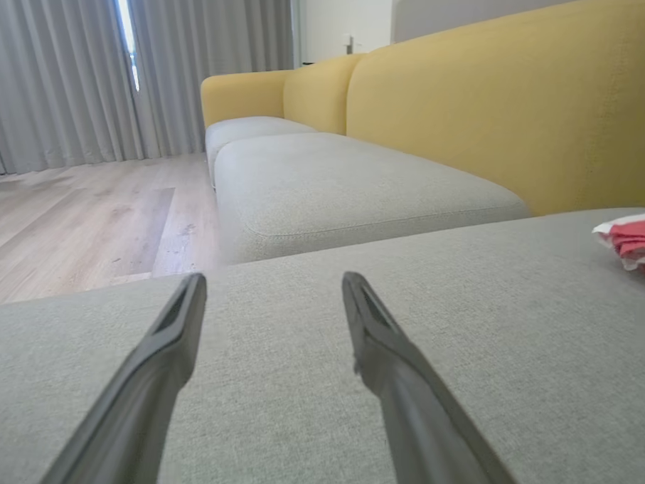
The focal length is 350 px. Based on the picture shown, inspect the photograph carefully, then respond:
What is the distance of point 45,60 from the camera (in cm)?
266.8

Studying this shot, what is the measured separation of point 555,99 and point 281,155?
634 millimetres

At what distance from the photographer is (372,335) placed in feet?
0.29

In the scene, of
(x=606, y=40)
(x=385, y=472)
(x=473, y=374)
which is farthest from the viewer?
(x=606, y=40)

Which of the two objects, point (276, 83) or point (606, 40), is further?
point (276, 83)

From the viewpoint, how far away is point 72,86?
280.4cm

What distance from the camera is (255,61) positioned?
3257 mm

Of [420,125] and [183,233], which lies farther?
[183,233]

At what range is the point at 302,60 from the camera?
3.11m

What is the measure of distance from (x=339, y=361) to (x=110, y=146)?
3.62 metres

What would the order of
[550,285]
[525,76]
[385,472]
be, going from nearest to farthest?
[385,472] → [550,285] → [525,76]

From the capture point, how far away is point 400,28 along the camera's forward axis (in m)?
1.70

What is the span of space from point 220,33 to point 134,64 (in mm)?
820

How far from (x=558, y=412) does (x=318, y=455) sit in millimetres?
129

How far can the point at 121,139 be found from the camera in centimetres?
308.3

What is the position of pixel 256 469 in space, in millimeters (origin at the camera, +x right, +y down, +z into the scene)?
(-31, 108, 157)

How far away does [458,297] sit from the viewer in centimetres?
29.3

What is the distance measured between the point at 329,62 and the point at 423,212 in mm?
1467

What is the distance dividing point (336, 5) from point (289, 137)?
4.711 feet

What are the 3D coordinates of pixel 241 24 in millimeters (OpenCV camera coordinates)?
(-730, -1965, 3110)

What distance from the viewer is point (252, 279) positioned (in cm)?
33.4

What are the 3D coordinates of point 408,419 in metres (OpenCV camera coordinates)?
(0.017, 0.036, 0.072)

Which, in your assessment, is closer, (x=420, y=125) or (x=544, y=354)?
(x=544, y=354)
